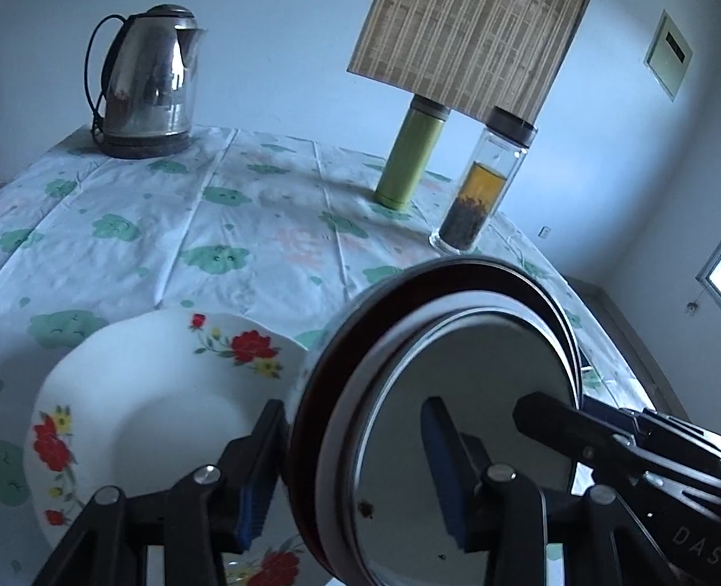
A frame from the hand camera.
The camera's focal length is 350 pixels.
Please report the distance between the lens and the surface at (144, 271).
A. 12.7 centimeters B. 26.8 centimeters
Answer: B.
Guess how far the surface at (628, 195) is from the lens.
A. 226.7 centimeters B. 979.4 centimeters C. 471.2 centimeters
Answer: A.
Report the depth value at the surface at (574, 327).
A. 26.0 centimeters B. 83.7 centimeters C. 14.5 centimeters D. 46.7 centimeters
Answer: D.
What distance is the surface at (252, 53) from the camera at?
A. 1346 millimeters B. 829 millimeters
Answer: A.
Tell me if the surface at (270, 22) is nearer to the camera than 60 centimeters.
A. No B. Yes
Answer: A.
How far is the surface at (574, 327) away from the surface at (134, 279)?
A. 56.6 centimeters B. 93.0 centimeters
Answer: A.
